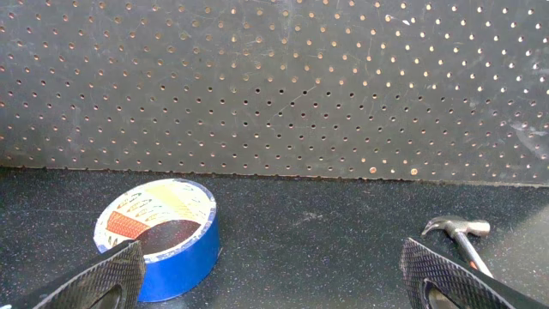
(1) Turned upside down, would this picture show the tape roll on the gripper's right?
Solution: yes
(2) Would the tape roll sit on the left once the photo is rotated through 180 degrees?
Solution: no
